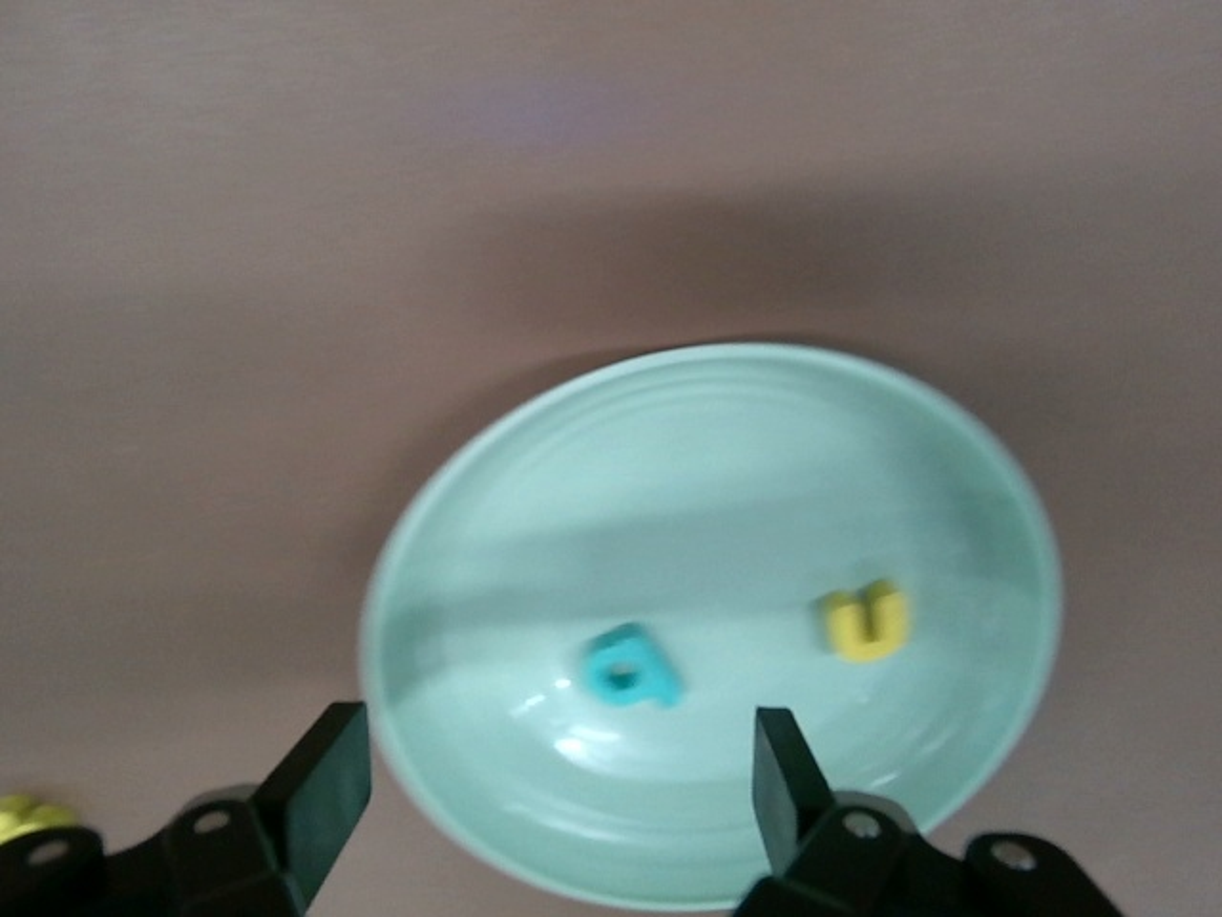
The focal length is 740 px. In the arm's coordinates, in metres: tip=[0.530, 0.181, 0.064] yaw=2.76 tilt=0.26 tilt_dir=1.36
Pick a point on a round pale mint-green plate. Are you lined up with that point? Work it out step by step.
Round pale mint-green plate: pixel (694, 491)
Going straight down, the gripper lands at: (568, 583)
Error right in the picture: about 0.037 m
Error up in the picture: about 0.029 m
Picture right, in the arm's axes = (cos(yaw), sin(yaw)) = (cos(2.76), sin(2.76)) = (-0.928, 0.372)
Picture up, in the arm's axes = (-sin(yaw), cos(yaw)) = (-0.372, -0.928)
Move = error right * picture right + error up * picture up = 0.037 * (-0.928, 0.372) + 0.029 * (-0.372, -0.928) = (-0.045, -0.013) m
Target = tip + move = (0.530, 0.181) + (-0.045, -0.013) = (0.485, 0.168) m
Distance to move = sqrt((-0.045)^2 + (-0.013)^2) = 0.047 m
Lined up (within 0.02 m)? 0.047 >= 0.02, so no
